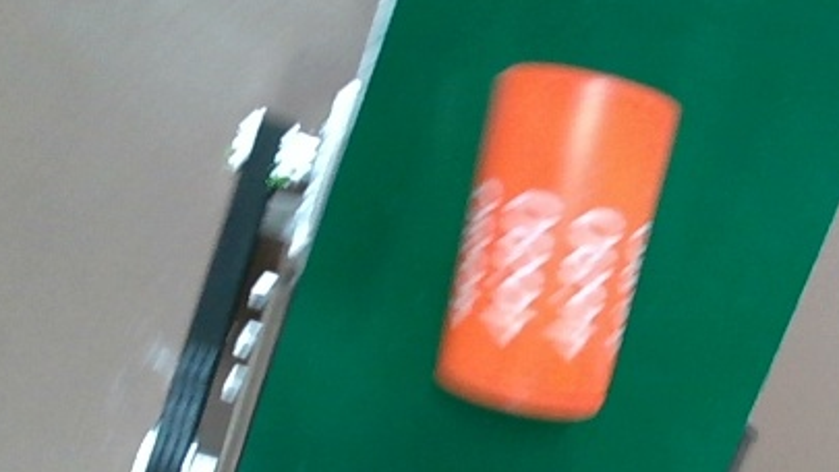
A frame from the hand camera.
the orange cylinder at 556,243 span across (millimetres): 49
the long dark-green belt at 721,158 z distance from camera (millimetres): 232
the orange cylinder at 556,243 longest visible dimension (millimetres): 91
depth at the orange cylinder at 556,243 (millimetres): 207
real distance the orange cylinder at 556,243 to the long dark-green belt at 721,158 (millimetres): 63
